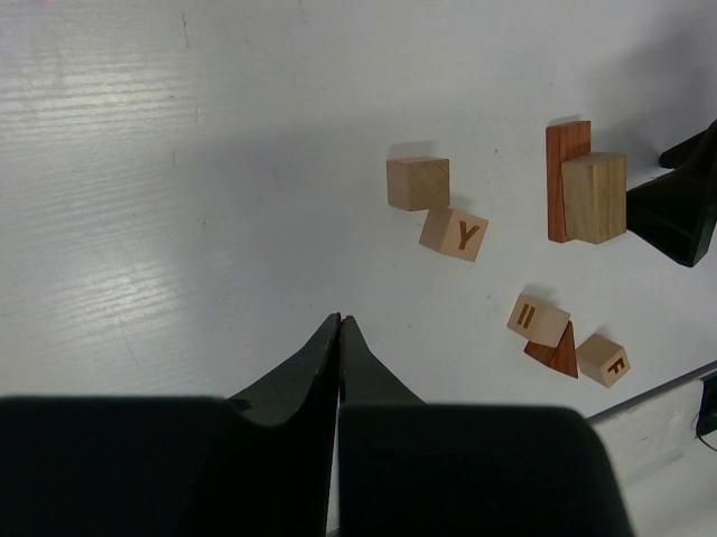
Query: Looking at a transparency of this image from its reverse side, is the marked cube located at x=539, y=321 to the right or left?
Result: left
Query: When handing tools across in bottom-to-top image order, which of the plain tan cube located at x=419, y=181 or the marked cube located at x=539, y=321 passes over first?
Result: the marked cube
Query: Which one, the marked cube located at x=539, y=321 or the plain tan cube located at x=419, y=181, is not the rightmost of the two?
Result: the plain tan cube
